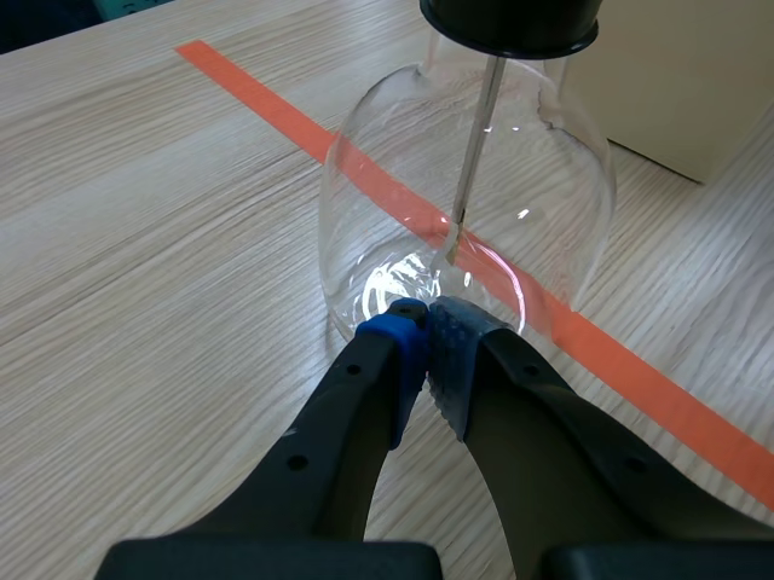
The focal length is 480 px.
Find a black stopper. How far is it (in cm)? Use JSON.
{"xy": [512, 29], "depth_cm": 9.3}
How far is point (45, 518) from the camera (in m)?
0.147
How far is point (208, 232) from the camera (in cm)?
21.5
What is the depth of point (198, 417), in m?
0.167
